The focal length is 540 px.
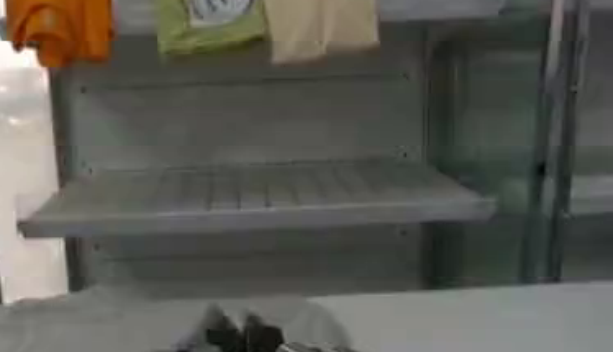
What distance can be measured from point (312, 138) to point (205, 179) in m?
0.30

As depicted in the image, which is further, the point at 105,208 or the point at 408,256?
the point at 408,256

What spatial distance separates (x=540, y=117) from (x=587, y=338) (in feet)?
1.92

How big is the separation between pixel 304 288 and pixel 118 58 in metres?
0.74

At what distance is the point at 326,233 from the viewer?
4.604 ft

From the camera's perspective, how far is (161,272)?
136.8 cm

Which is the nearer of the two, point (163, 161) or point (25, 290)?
point (163, 161)

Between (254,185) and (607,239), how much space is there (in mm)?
926

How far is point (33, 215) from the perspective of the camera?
0.98m

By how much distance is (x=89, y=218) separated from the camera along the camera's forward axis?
96.0 centimetres

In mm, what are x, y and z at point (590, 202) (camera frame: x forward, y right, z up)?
(1096, 526, -53)

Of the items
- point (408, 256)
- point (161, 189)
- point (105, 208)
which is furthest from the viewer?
point (408, 256)

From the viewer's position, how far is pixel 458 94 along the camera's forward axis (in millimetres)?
1321

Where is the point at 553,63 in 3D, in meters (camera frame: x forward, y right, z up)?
(0.917, 0.376, 0.172)

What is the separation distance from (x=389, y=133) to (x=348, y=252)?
31.7cm

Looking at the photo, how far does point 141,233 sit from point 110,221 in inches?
2.40

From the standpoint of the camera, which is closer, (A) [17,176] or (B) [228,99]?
(B) [228,99]

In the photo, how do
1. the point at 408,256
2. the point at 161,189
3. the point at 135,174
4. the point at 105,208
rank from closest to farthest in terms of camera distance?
1. the point at 105,208
2. the point at 161,189
3. the point at 135,174
4. the point at 408,256

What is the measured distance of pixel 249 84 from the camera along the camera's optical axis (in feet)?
4.39

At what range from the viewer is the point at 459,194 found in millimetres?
1117

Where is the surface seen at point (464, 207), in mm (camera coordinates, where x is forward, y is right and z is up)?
(1066, 291, -61)

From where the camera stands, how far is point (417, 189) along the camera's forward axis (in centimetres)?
115.3

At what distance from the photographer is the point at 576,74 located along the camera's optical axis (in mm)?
926
